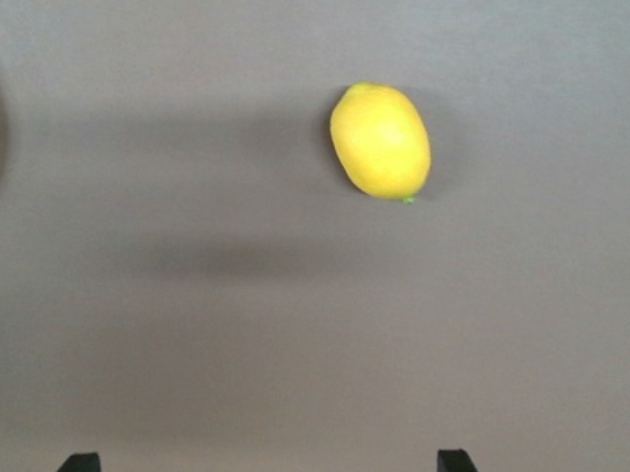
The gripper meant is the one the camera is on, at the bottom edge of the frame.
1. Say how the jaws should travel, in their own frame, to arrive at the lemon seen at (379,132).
Using the gripper's own axes, the move from the fingertips to the lemon seen at (379,132) is 2.2 inches right, 4.4 inches up and 8.2 inches forward.
